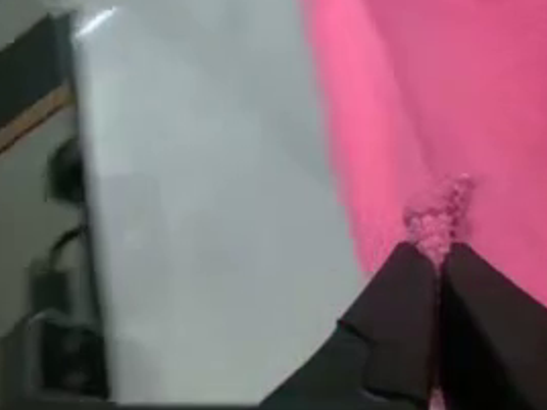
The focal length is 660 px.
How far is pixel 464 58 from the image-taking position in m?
0.294

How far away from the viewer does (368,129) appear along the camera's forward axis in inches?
12.20

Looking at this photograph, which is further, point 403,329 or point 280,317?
point 280,317

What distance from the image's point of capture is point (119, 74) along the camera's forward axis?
17.58 inches

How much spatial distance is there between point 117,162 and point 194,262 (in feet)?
0.336

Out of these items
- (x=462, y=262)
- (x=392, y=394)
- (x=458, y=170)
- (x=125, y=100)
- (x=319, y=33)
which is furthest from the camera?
(x=125, y=100)

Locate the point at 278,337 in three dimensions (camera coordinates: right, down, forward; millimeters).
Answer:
(4, 58, 296)

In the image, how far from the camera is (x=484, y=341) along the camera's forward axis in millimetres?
72

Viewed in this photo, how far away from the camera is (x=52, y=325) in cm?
33.9

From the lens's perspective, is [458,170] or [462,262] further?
[458,170]

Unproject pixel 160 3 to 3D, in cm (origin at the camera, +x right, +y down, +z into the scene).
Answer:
(-7.5, -13.8, 45.2)

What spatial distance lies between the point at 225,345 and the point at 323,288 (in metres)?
0.055

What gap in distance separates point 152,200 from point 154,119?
5.6 cm

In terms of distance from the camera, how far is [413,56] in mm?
311

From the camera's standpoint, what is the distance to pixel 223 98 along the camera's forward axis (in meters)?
0.377

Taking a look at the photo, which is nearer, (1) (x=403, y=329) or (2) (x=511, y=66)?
(1) (x=403, y=329)

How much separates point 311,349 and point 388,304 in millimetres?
211

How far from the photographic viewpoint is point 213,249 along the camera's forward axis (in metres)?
0.337

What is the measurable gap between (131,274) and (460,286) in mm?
298

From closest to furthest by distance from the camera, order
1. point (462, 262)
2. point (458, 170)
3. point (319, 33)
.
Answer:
point (462, 262), point (458, 170), point (319, 33)

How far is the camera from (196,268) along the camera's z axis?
339 mm

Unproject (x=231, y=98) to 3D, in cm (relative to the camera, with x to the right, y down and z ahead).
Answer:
(-2.2, -6.0, 37.2)

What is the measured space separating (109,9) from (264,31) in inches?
6.33
